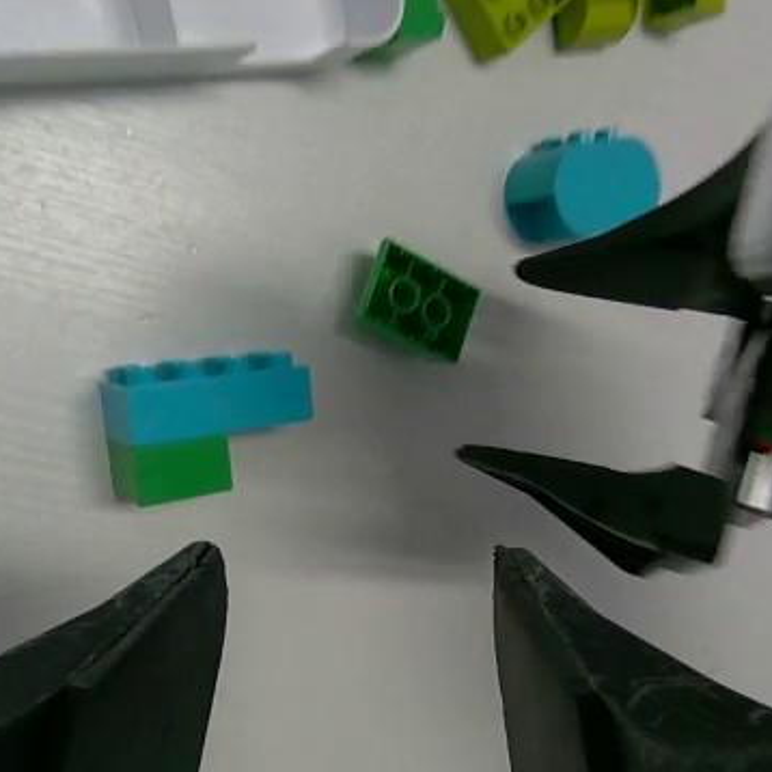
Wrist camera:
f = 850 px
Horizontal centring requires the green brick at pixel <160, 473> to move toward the right.
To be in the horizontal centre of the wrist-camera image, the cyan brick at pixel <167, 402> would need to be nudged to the right.
